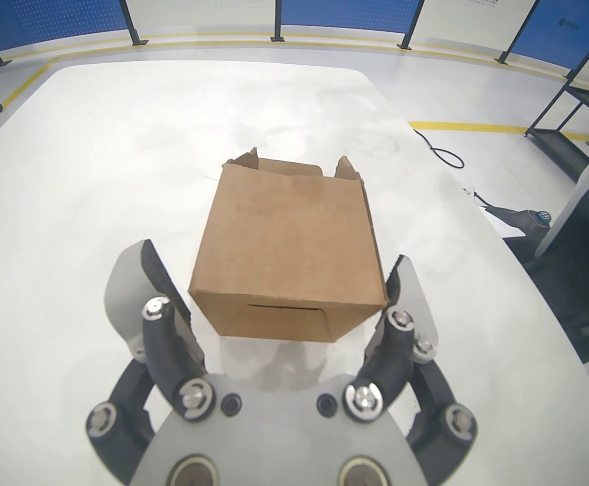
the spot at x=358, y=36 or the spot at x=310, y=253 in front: The spot at x=310, y=253
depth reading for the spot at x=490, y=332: 7.0 inches
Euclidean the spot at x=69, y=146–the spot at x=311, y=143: 11.6 inches
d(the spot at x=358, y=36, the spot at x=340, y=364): 136.7 inches
